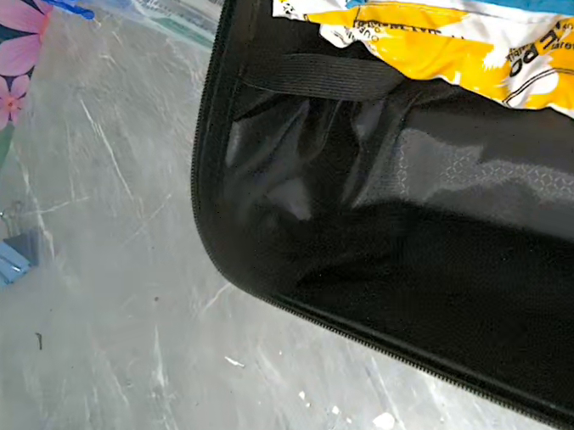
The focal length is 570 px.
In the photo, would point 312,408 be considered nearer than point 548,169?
No

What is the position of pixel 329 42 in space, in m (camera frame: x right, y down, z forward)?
(0.026, -0.091, 0.319)

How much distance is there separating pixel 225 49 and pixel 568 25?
169 mm

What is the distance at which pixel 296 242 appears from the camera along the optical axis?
31.1 centimetres

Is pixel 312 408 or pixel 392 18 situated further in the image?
pixel 312 408

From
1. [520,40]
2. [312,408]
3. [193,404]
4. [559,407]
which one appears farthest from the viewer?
[193,404]

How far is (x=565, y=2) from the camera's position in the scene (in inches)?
8.87

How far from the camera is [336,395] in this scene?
366mm

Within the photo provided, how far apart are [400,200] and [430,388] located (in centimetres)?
10.4

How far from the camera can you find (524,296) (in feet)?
0.864

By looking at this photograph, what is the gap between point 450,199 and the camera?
30.0 centimetres

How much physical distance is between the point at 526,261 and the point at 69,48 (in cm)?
49.5

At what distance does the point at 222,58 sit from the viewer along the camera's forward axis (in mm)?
299

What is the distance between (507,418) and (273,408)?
16.2cm

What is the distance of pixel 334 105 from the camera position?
1.063 feet

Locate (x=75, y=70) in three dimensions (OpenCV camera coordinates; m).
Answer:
(-0.188, -0.129, 0.595)

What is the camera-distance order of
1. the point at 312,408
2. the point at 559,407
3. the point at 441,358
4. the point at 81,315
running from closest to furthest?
the point at 559,407 → the point at 441,358 → the point at 312,408 → the point at 81,315

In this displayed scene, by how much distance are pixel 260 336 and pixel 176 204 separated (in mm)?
130

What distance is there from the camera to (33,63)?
734 mm

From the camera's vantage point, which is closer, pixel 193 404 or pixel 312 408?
pixel 312 408

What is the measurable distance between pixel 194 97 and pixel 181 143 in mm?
36

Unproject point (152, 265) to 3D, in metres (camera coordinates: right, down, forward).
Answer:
(-0.098, 0.036, 0.493)

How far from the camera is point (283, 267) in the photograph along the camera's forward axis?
293 millimetres
